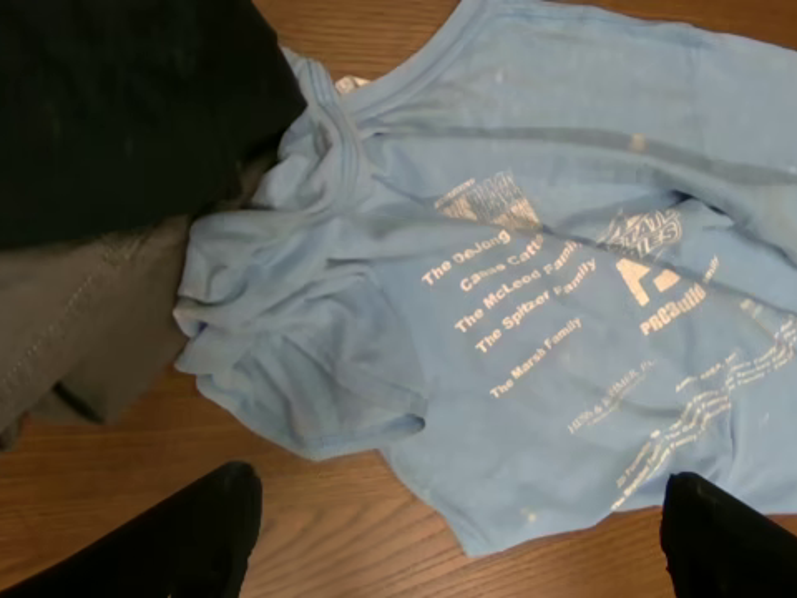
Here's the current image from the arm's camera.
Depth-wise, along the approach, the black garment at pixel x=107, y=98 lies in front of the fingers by 14 centimetres.
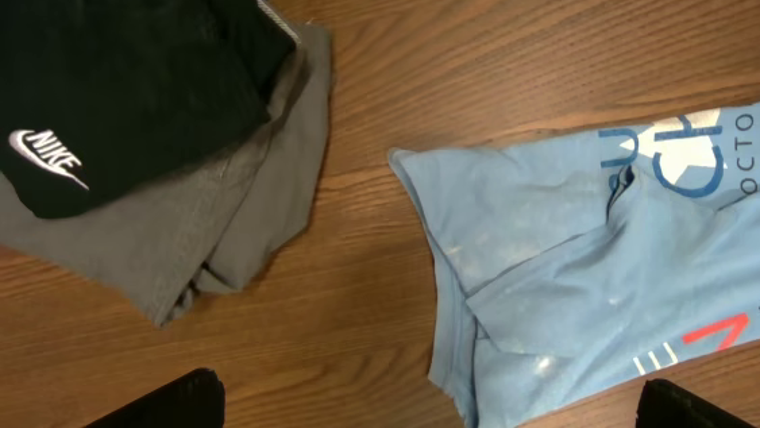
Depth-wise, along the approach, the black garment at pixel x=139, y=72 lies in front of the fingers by 20 centimetres.
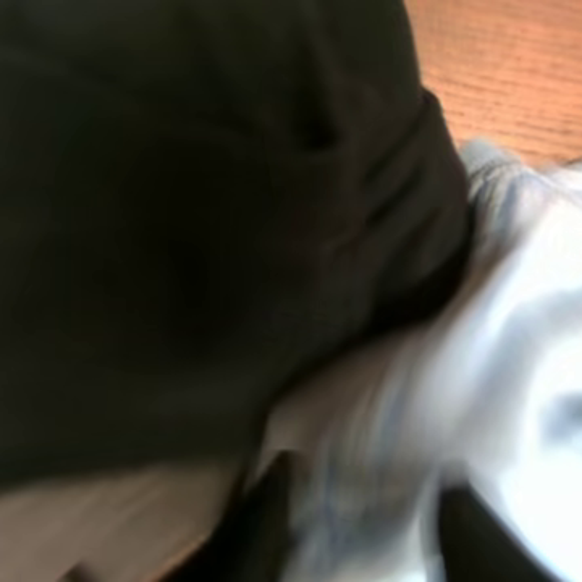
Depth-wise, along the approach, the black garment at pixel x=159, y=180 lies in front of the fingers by 3 centimetres.
